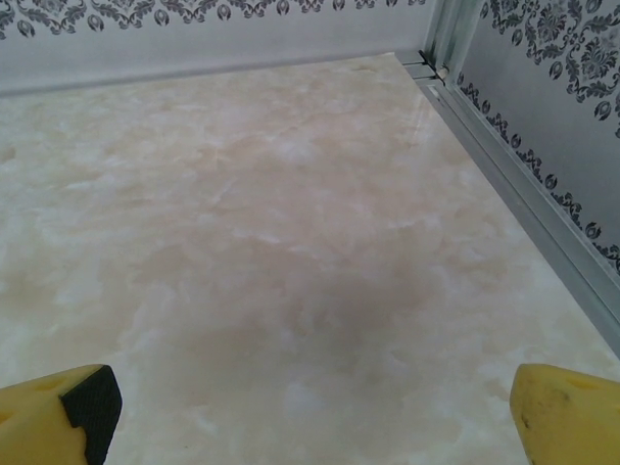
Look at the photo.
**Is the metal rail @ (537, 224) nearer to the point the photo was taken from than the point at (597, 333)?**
No.

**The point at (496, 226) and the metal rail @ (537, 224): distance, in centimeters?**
4.4 centimeters.

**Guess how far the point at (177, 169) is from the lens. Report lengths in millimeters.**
317 millimeters.

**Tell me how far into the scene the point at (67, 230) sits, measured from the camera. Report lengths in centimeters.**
27.7 centimeters.

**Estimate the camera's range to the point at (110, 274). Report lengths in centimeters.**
25.6 centimeters.

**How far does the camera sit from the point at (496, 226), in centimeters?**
29.0 centimeters.

